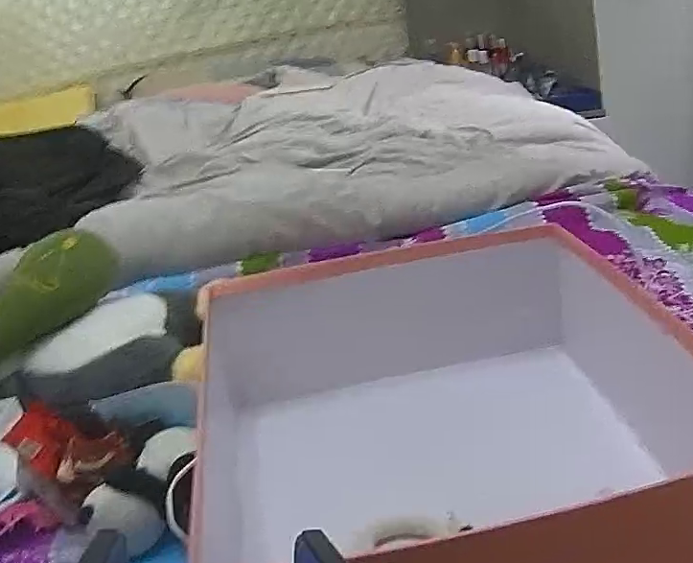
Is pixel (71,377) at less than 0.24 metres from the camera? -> No.
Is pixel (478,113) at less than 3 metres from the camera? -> Yes.
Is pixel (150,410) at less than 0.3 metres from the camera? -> No.
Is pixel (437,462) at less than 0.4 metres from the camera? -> No.
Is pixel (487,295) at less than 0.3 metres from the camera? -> No.
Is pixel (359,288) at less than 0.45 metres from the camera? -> No.
